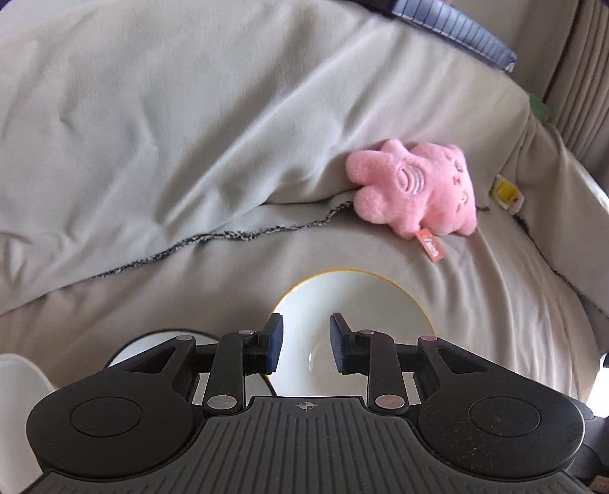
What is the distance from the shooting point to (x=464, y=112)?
1.316 feet

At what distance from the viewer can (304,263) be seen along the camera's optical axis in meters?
0.330

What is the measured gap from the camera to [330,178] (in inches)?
14.55

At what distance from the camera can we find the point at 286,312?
0.226 m

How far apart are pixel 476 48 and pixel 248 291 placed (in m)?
0.483

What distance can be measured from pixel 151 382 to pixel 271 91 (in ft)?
0.888

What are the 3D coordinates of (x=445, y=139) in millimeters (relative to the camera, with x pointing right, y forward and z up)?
(244, 425, 195)

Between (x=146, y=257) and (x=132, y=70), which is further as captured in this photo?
(x=146, y=257)

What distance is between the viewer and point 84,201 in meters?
0.236

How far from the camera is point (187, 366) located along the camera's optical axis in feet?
0.261

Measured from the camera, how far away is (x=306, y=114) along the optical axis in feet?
0.948

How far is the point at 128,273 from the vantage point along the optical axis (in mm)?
274

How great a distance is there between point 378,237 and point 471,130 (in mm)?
311

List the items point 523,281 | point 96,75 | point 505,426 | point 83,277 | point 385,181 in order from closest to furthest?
point 505,426 → point 96,75 → point 83,277 → point 385,181 → point 523,281

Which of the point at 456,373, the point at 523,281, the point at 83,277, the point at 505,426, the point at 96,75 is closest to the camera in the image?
the point at 505,426

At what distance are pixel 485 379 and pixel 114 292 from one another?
12.66 inches

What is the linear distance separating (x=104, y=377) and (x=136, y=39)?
9.93 inches

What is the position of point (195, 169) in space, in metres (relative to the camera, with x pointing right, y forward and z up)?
(-0.116, 0.277, 0.087)

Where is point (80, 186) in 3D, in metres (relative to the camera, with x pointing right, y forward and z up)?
(-0.234, 0.222, 0.068)

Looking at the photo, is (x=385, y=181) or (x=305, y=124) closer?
(x=305, y=124)

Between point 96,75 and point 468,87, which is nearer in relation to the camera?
point 96,75

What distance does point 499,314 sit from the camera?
337mm

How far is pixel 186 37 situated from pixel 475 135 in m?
0.521
